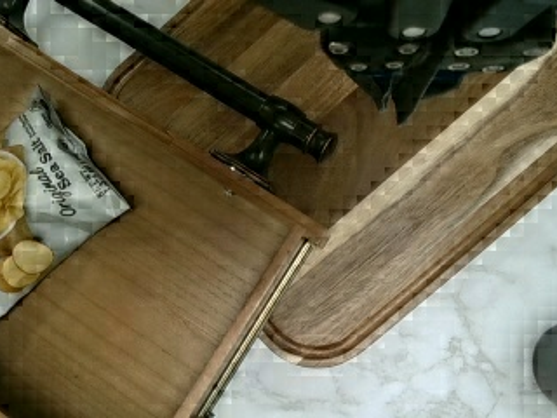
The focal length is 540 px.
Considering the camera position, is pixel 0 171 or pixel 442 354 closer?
pixel 0 171

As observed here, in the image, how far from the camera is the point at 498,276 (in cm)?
42.7

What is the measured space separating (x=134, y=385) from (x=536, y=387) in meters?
0.310

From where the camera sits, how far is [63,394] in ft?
1.354

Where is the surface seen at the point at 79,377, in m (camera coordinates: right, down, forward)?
(-0.151, 0.127, 0.413)

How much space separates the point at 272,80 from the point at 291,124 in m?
0.088

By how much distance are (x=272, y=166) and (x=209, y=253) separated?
8.8 cm

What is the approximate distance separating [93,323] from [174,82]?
0.668 feet

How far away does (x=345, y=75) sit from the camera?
0.439 metres

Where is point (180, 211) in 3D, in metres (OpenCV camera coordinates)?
(-0.076, 0.002, 0.418)

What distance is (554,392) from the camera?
382 millimetres

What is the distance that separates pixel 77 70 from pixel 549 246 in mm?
411

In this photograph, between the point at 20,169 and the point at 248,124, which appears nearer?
the point at 20,169

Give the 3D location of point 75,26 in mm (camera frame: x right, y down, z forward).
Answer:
(-169, -152, 452)

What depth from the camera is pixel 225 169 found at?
13.39 inches

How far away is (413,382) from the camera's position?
0.429 m

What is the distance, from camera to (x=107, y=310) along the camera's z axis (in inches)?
16.35

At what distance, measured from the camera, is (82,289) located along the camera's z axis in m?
0.417

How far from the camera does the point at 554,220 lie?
0.425 metres

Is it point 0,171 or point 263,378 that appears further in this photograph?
point 263,378

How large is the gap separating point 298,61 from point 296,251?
0.171 m
